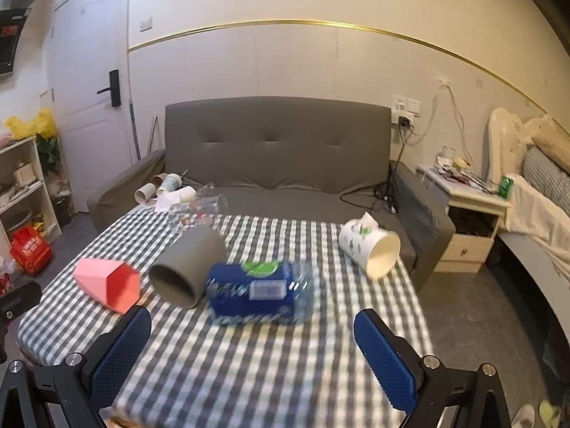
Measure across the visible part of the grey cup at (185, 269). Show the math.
Physical span ≈ 11.4 cm
Edge pixels: (162, 297), (219, 232)
Span in pixels = sqrt((219 - 162)^2 + (297 - 232)^2) = 86 px
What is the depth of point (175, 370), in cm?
21.2
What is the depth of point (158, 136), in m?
1.283
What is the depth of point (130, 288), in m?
0.286
